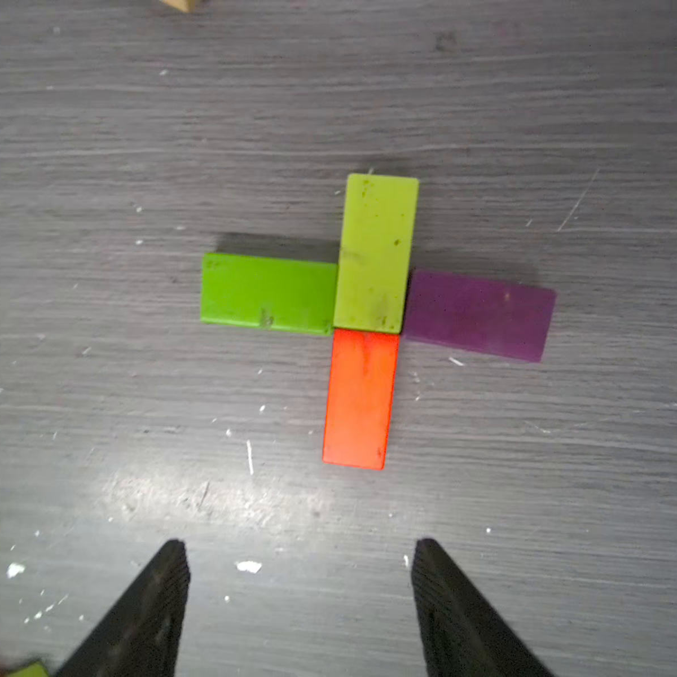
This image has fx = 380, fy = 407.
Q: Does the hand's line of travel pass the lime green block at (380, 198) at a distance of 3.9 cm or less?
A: No
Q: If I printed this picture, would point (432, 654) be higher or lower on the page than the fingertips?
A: Lower
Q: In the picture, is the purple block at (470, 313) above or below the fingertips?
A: Above
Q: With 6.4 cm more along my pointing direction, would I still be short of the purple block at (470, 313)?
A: Yes
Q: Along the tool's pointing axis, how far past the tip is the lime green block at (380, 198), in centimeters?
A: 10.1 cm
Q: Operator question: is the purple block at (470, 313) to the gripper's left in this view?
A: No
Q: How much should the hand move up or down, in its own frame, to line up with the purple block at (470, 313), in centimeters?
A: 2.7 cm up
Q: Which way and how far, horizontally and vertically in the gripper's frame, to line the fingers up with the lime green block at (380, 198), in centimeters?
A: 2.8 cm right, then 6.7 cm up
